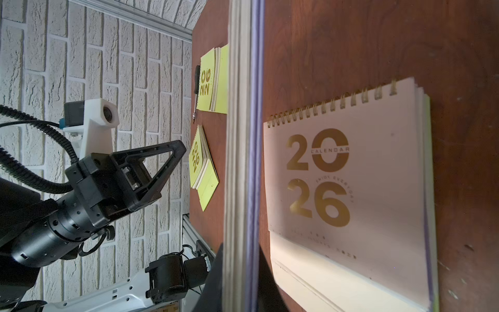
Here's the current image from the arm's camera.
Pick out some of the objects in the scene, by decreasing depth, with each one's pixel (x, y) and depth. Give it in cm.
1. yellow desk calendar: [203, 176], 52.2 cm
2. yellow desk calendar: [213, 95], 46.1 cm

